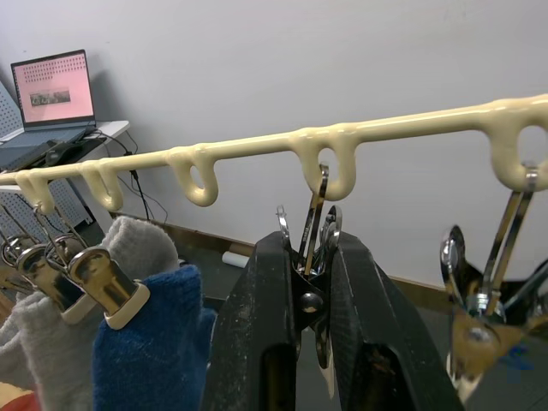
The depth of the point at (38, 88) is 1093 mm.
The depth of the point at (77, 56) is 1011 mm.
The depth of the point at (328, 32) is 710 mm.
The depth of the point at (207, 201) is 113 mm.
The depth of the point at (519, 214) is 92 mm.
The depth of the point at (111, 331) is 115 mm.
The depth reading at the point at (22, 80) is 1108 mm.
